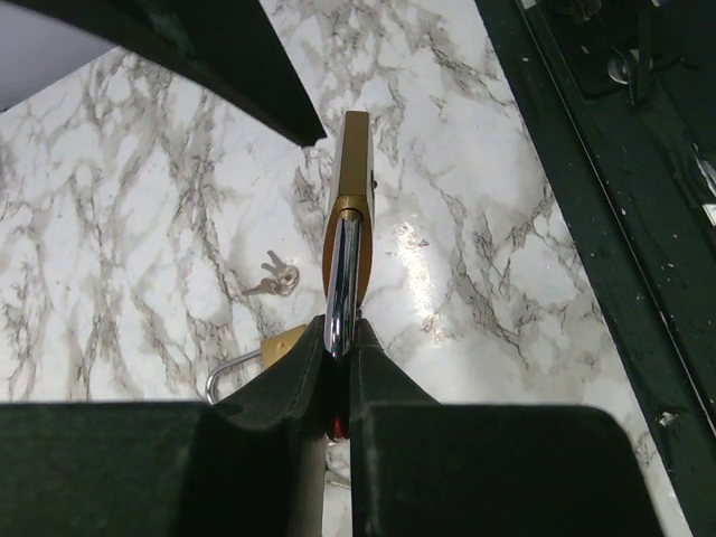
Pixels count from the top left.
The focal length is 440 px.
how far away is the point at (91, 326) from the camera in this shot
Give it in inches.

Roughly 19.0 in from the viewpoint.

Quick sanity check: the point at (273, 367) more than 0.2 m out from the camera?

no

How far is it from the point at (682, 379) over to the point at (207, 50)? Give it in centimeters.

Somewhere around 33.2 cm.

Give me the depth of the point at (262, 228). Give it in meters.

Roughly 0.431 m.

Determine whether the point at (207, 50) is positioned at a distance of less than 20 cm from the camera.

yes

